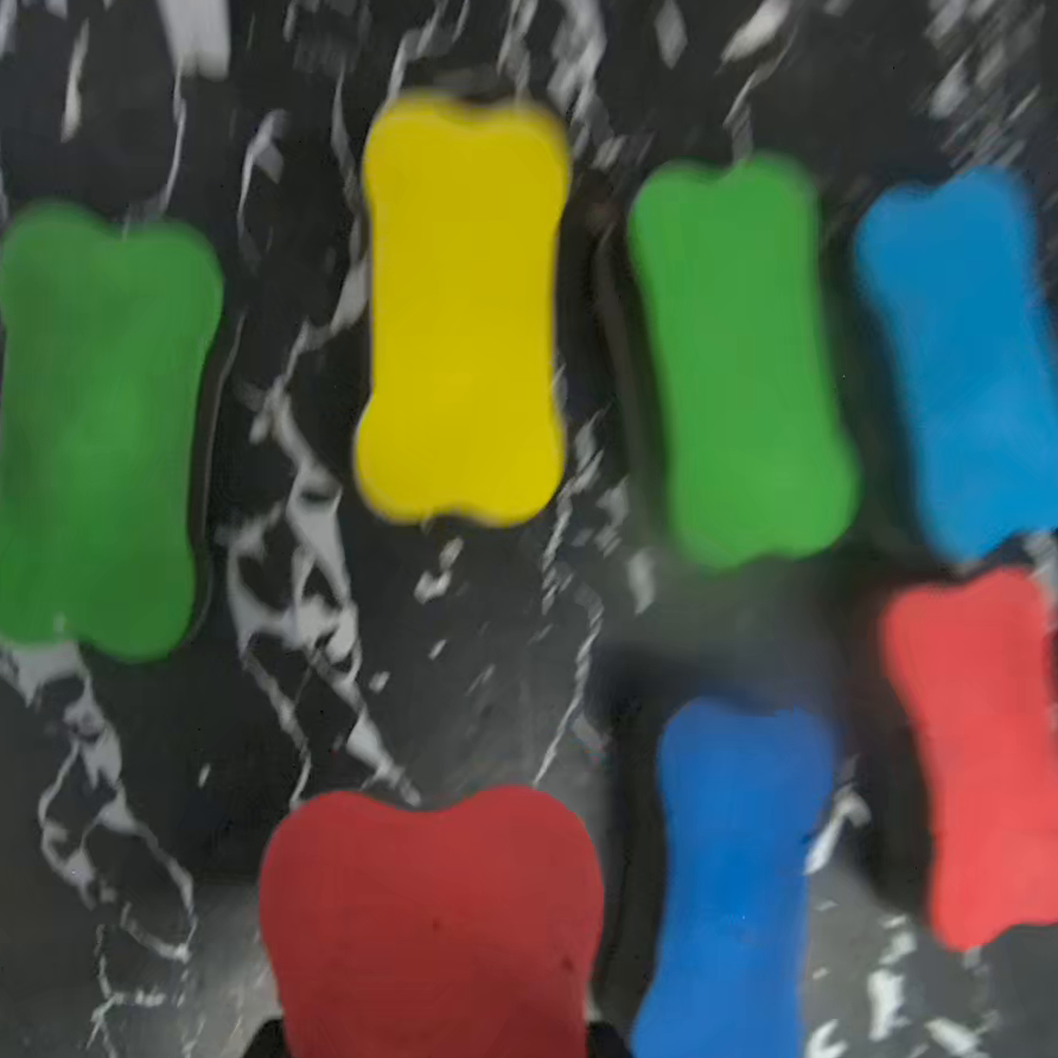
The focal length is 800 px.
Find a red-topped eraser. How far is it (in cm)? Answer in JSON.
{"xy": [964, 637], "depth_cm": 16.3}
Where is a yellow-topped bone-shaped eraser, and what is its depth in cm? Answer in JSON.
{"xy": [459, 444], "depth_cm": 14.8}
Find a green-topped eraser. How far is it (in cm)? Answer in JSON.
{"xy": [87, 558], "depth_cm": 13.8}
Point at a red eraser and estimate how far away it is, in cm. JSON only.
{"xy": [435, 918], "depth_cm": 8.7}
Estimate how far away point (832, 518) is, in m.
0.158
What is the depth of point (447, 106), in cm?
16.5
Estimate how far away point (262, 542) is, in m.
0.162
